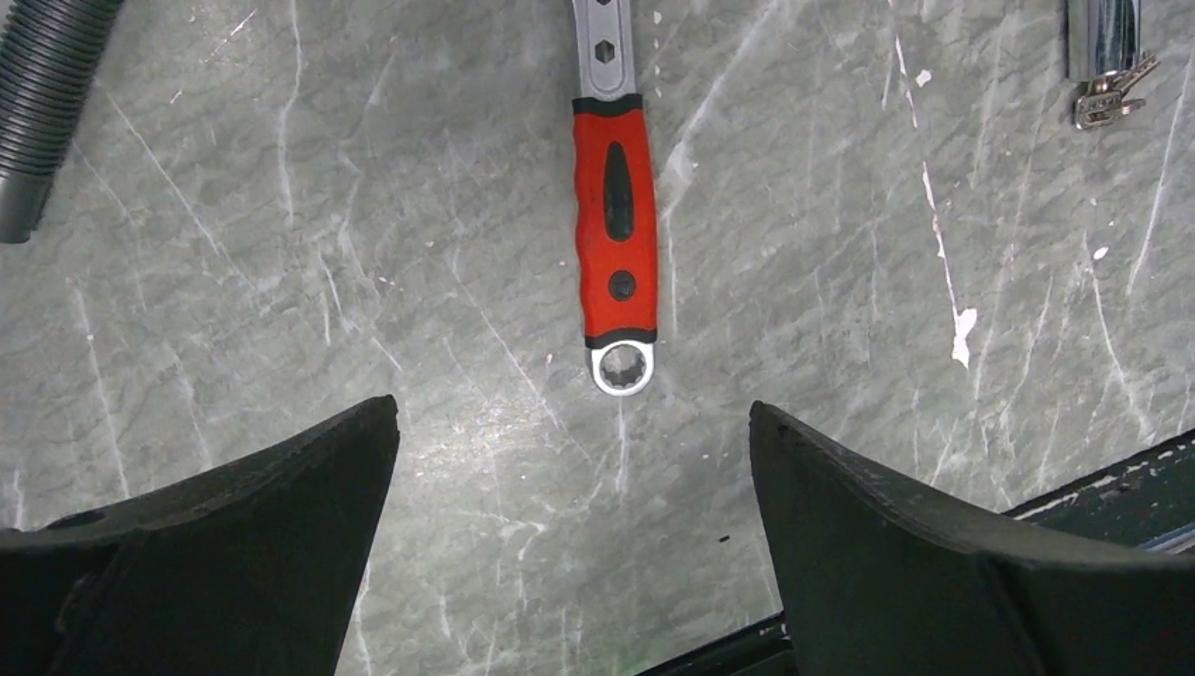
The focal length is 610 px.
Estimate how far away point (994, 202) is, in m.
0.302
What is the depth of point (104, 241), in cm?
25.2
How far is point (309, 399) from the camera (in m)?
0.283
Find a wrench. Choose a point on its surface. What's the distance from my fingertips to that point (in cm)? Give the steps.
Where the fingertips would meet: at (570, 413), depth ≈ 14.9 cm
Wrench: at (616, 211), depth ≈ 26.1 cm
Forward = object depth − fingertip depth = 26.1 − 14.9 = 11.2 cm
Right of the fingertips ≈ 1.5 cm
Down from the fingertips ≈ -7.3 cm
Distance = √(forward² + right² + down²) = √(11.2² + 1.5² + (-7.3)²) = 13.5 cm
